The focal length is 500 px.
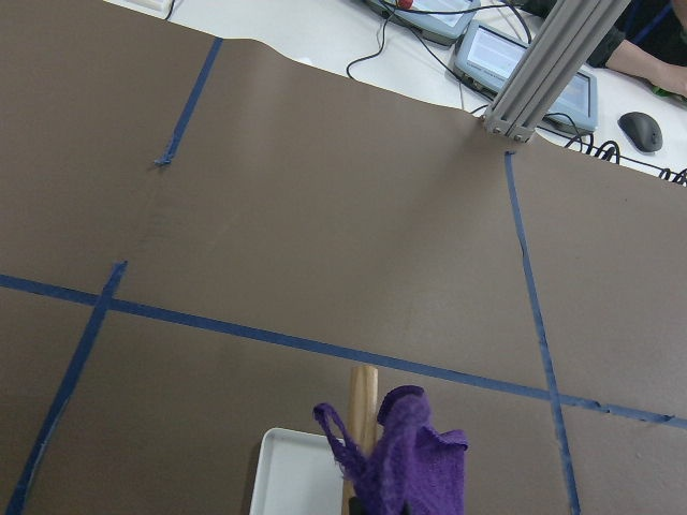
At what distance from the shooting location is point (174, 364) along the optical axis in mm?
379

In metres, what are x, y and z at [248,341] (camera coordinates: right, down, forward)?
(-0.078, 0.066, 0.407)

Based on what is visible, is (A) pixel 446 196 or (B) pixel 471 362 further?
(A) pixel 446 196

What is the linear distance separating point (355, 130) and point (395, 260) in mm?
191

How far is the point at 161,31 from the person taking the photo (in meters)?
0.606

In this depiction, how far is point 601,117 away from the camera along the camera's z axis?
103.8 centimetres

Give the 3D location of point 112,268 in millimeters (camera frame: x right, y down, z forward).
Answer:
(-190, 7, 409)

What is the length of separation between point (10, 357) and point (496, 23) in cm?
117.4

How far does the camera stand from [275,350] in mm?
410

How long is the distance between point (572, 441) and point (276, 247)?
1.049 ft

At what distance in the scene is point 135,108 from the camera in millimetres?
520

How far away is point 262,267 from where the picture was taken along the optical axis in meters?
0.453

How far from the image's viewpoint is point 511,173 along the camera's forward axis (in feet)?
2.129

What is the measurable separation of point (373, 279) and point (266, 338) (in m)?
0.124

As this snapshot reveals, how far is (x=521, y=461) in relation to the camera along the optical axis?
1.369 ft

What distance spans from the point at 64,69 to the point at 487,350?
0.519 m

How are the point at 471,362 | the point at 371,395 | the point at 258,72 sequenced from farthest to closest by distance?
1. the point at 258,72
2. the point at 471,362
3. the point at 371,395

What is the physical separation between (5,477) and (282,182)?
1.104ft

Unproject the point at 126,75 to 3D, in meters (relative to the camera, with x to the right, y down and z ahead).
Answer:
(-0.238, -0.202, 0.544)

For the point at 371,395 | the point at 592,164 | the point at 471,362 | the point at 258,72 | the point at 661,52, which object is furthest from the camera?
the point at 661,52

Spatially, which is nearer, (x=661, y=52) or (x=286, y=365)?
(x=286, y=365)

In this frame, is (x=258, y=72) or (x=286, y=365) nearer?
(x=286, y=365)

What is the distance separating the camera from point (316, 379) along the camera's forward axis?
0.406m
